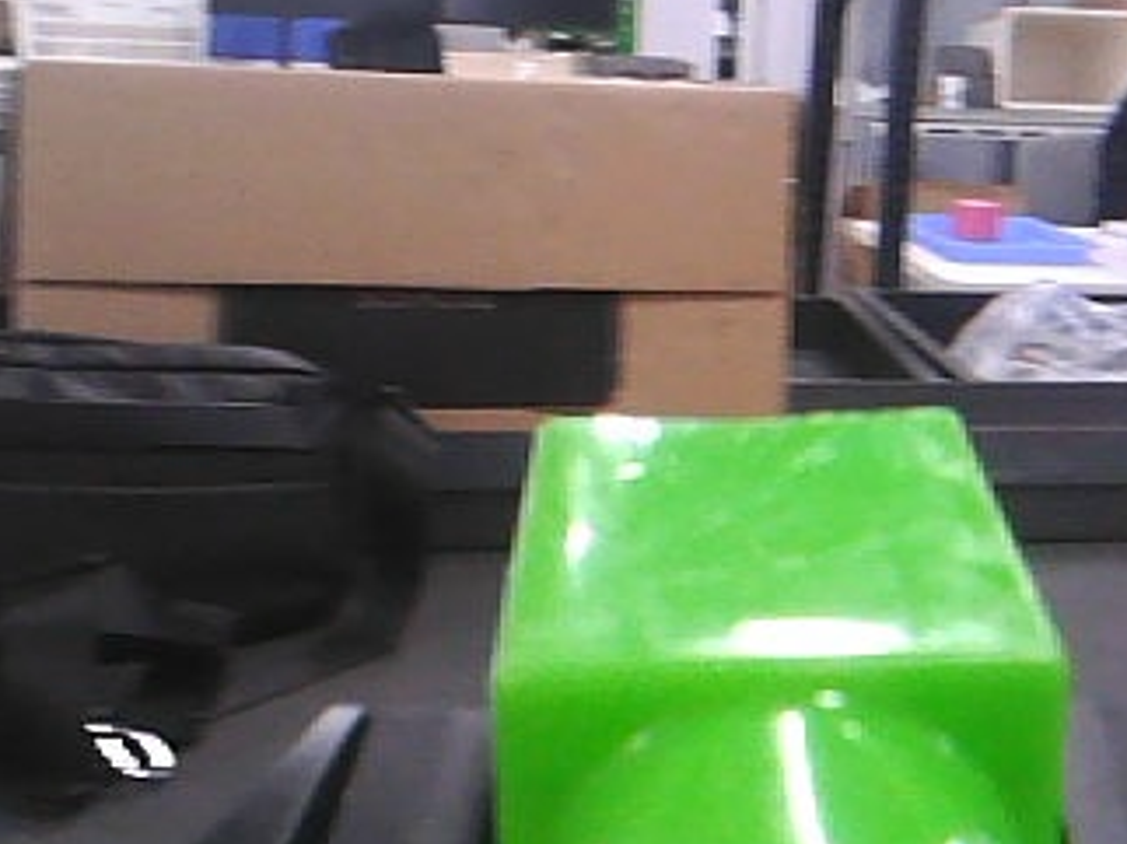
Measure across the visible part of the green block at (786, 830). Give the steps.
Actual size ≈ 3.0 cm
Opposite edges: (498, 839), (1065, 822)
Size in the image = sqrt((1065 - 498)^2 + (839 - 822)^2) = 567 px
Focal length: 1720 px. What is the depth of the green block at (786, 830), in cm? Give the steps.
Distance from the camera = focal length * actual size / size in the image = 1720 * 3.0 / 567 = 9.1 cm
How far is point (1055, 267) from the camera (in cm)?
234.9
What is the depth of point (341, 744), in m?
0.105
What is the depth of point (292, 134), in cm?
98.3
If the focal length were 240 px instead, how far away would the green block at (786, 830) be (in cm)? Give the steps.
Distance from the camera = focal length * actual size / size in the image = 240 * 3.0 / 567 = 1.3 cm
